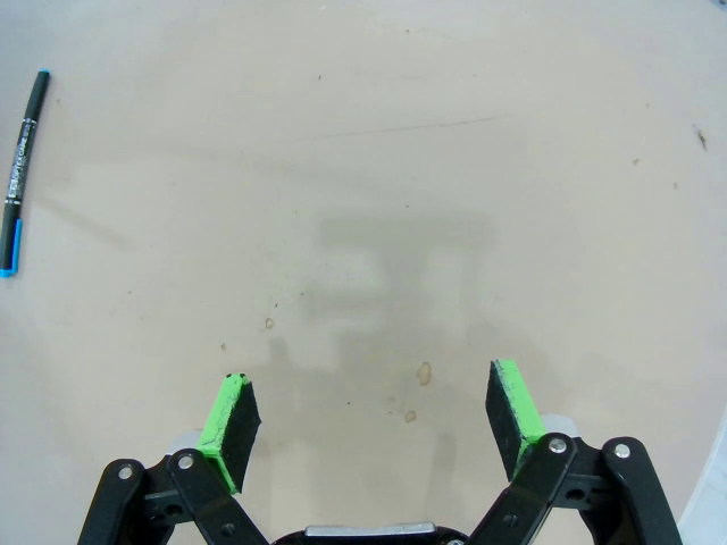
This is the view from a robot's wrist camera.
Which is farther out, the spot at pixel column 201, row 479 or the spot at pixel column 468, row 78?

That's the spot at pixel column 468, row 78.

In this picture, how far from the camera is the spot at pixel column 199, row 335? Use centimeters.

The camera is 19.2 centimeters from the spot at pixel column 199, row 335.

How distant is the spot at pixel column 201, row 479 from the spot at pixel column 663, row 42? Use centimeters.

Estimated: 32.3 centimeters.

How far away from the viewer does the spot at pixel column 291, row 130 sit? Use centimeters.

Roughly 18.8 centimeters from the viewpoint.

If I drew a straight line from the spot at pixel column 199, row 335 to the spot at pixel column 468, row 78, how long would it be? Use centimeters.

approx 18.6 centimeters

What distance is there between the spot at pixel column 354, row 497 and the spot at pixel column 298, row 370? Use centimeters.

Best guess: 7.5 centimeters.

